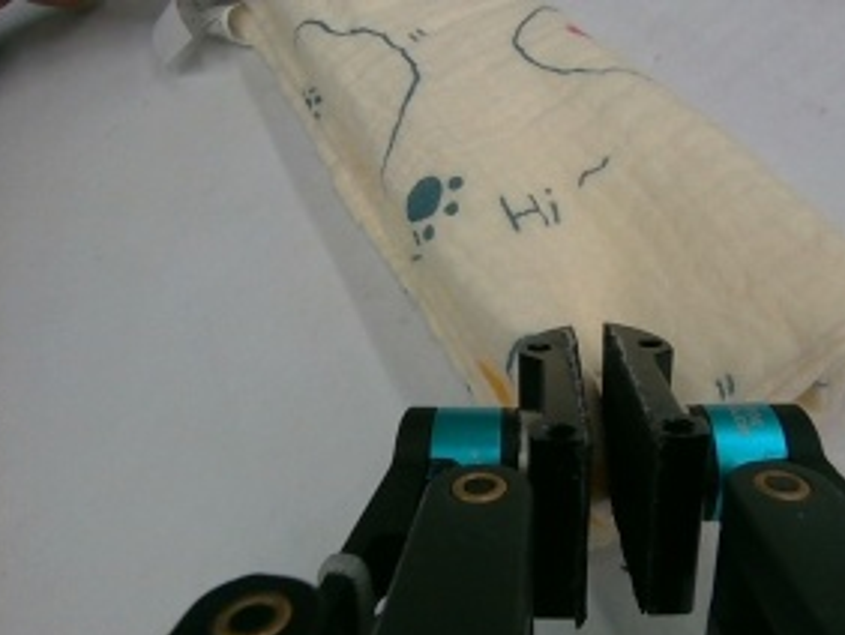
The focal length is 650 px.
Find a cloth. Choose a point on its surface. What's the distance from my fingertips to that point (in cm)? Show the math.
Where the fingertips would meet: pixel (572, 396), depth ≈ 11.2 cm
Cloth: pixel (558, 202), depth ≈ 14.2 cm
Ahead = object depth − fingertip depth = 14.2 − 11.2 = 3.0 cm
Right of the fingertips ≈ 0.0 cm
Down from the fingertips ≈ -4.1 cm
Total distance = √(ahead² + right² + down²) = √(3.0² + 0.0² + (-4.1)²) = 5.1 cm
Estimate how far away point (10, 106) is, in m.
0.301
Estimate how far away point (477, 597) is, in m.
0.054
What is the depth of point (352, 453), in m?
0.143
